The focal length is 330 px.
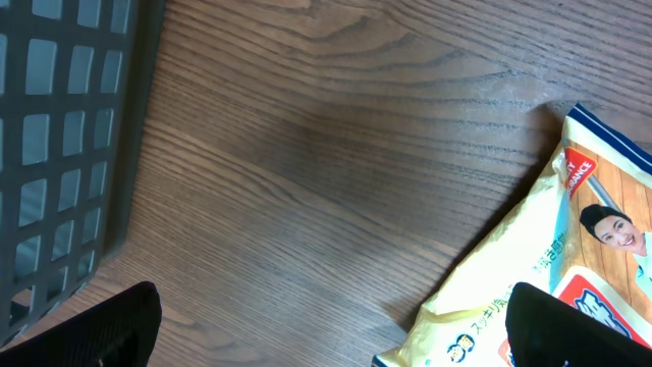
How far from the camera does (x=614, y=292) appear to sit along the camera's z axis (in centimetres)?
16.0

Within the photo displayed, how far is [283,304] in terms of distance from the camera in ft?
0.897

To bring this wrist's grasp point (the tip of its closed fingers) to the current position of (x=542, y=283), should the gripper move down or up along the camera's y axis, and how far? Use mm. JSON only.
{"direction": "down", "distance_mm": 27}

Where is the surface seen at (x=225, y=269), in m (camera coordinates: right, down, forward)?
(-0.086, 0.071, 0.278)

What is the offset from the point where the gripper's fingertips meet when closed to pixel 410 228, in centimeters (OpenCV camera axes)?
(5.9, -0.2, 14.0)

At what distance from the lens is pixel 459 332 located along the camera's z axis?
0.215 meters

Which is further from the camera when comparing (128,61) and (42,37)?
(128,61)

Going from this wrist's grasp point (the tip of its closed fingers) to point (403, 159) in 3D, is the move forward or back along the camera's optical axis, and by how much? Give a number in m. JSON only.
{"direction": "forward", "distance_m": 0.130}

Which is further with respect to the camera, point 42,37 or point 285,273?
point 285,273

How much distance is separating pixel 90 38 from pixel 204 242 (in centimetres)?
16.4

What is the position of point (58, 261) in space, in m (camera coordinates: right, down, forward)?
(-0.174, 0.050, 0.212)

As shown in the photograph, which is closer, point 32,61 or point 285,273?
point 32,61

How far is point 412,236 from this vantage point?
236 mm

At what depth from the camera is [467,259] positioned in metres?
0.219

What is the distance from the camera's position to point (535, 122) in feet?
0.666

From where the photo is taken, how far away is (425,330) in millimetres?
222

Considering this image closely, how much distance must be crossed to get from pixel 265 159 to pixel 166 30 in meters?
0.119

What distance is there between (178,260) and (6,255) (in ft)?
0.406

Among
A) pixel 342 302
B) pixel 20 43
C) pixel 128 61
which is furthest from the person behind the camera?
pixel 342 302

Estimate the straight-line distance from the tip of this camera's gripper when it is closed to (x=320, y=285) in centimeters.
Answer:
17.3

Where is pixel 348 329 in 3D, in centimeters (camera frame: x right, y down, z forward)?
(1.7, 11.7, 26.5)

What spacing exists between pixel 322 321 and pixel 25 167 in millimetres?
217

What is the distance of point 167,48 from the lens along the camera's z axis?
244 mm

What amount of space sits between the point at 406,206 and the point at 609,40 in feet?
0.492

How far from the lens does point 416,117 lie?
21.8 cm

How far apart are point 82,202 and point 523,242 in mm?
281

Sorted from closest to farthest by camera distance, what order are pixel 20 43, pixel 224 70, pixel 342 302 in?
1. pixel 20 43
2. pixel 224 70
3. pixel 342 302
